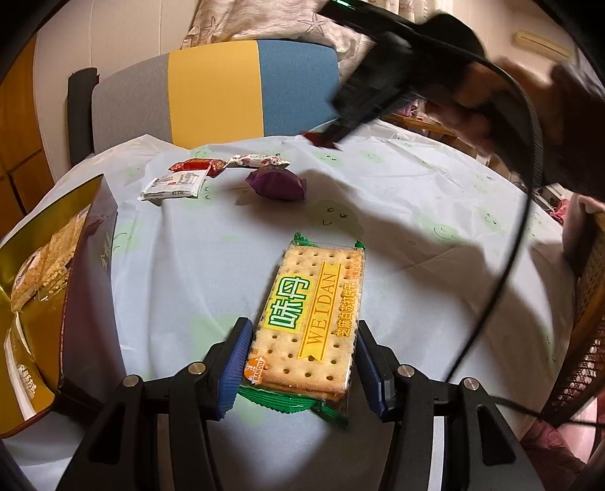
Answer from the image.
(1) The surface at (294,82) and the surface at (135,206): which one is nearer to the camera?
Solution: surface at (135,206)
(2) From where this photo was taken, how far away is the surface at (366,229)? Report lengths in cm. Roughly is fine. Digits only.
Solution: 20
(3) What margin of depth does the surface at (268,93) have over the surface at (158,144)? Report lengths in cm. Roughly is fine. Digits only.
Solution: 14
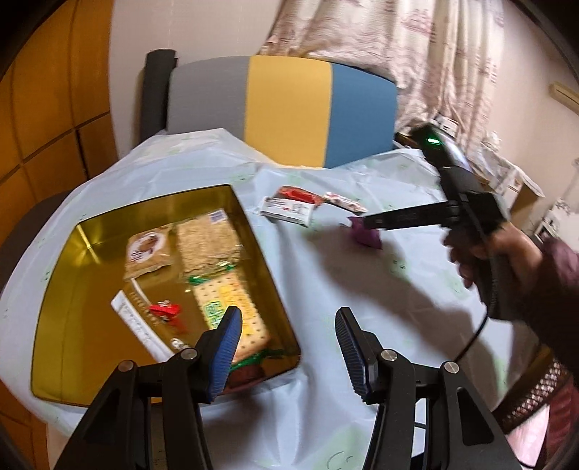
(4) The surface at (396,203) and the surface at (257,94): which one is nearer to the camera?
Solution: surface at (396,203)
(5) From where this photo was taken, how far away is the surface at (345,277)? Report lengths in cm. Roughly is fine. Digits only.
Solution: 28
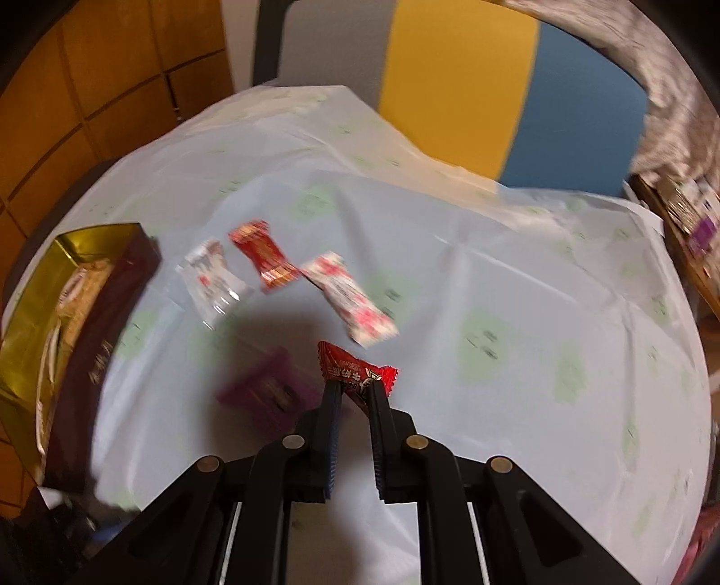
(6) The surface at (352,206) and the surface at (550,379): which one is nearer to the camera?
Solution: surface at (550,379)
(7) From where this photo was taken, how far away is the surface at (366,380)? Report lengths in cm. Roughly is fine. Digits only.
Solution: 11
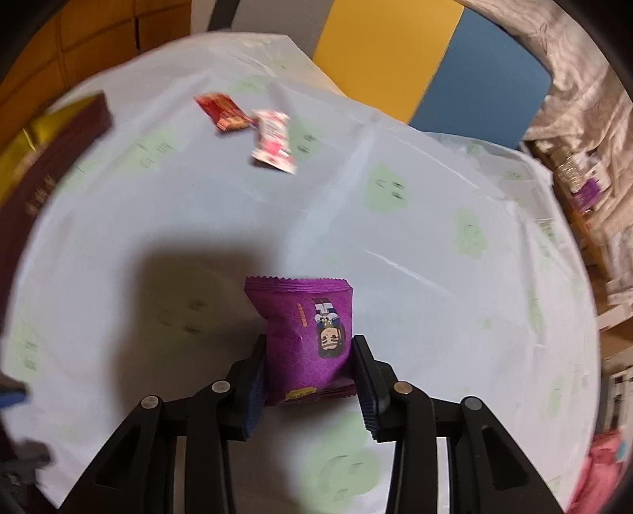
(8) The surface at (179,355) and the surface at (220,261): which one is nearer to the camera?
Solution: surface at (179,355)
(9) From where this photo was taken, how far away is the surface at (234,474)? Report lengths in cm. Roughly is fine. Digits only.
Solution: 9
